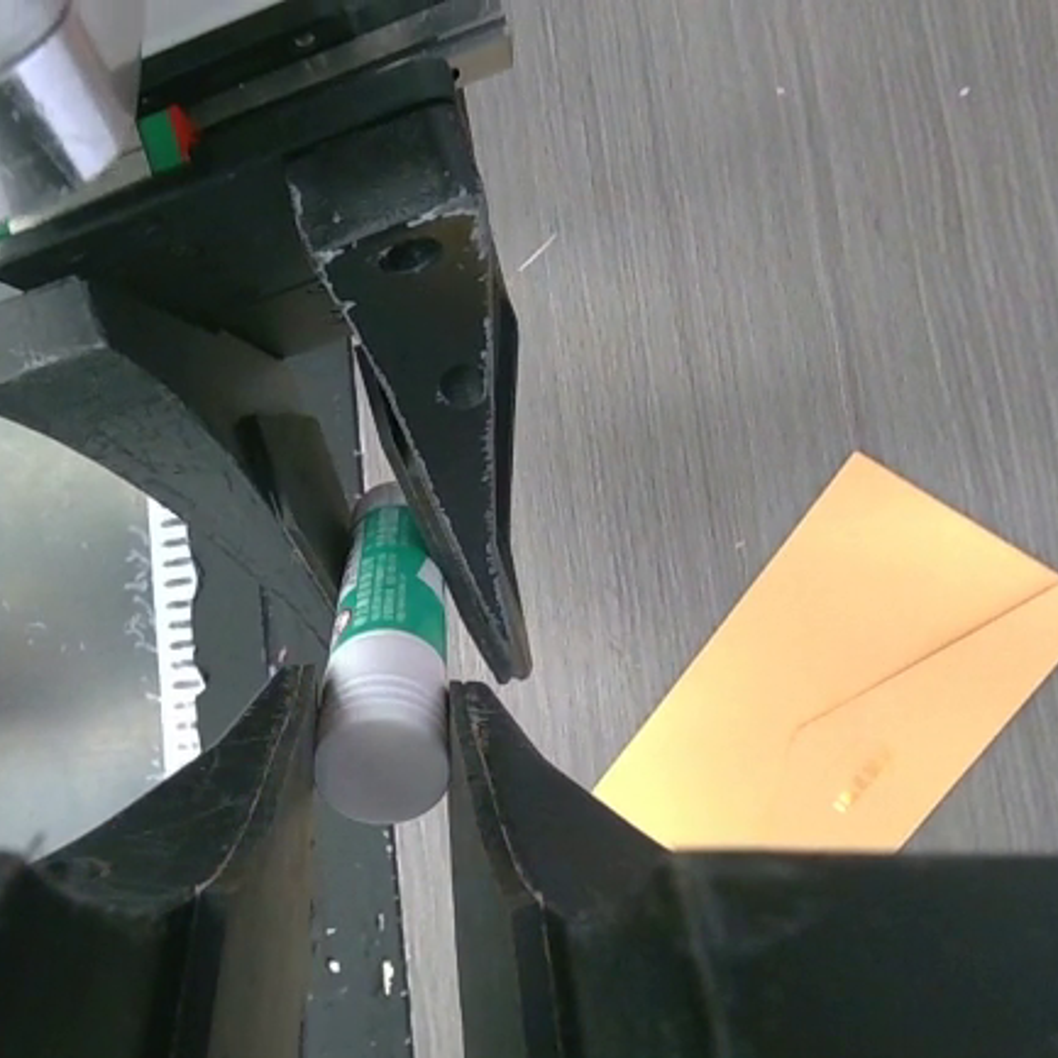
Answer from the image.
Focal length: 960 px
(1) gripper aperture needed for the glue stick at column 382, row 751 (inches)?
Solution: About 0.7 in.
(2) Please report the distance between the lens and the envelope at column 893, row 636. Give it in inches.
Solution: About 15.4 in.
(3) Camera-to-glue stick at column 382, row 751 range (inches)?
Solution: About 5.2 in.
